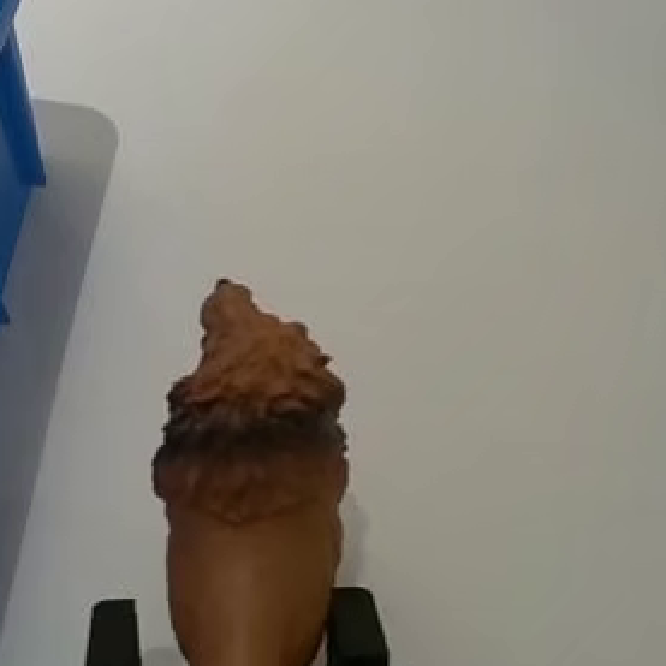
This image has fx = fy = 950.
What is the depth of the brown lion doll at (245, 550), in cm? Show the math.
Actual span ≈ 3.0 cm
Endpoints: (167, 550), (342, 550)
Apparent span = 342 - 167 = 175 px
Distance = focal length · actual span / apparent span = 950 · 3.0 / 175 = 16.3 cm
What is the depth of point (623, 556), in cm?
20.6
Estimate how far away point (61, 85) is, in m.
0.283
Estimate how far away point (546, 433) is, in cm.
22.1
